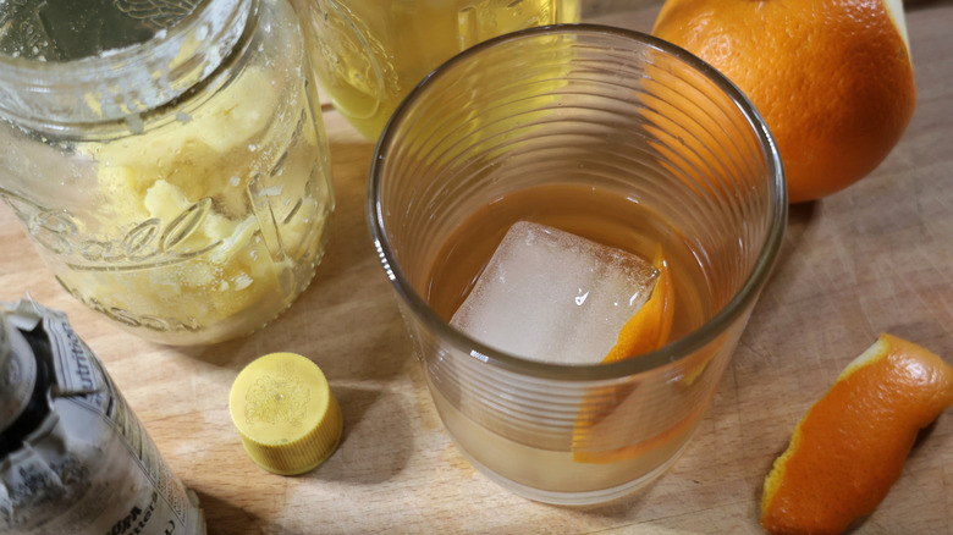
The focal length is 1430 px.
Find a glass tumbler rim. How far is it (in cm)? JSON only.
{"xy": [598, 368], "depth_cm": 28.7}
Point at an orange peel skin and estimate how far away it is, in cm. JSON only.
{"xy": [632, 346], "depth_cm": 32.4}
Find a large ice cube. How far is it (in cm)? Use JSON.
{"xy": [555, 294], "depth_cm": 34.3}
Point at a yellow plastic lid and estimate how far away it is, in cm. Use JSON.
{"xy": [285, 413], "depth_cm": 35.5}
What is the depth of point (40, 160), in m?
0.331
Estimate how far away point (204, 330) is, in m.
0.374
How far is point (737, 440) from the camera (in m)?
0.362
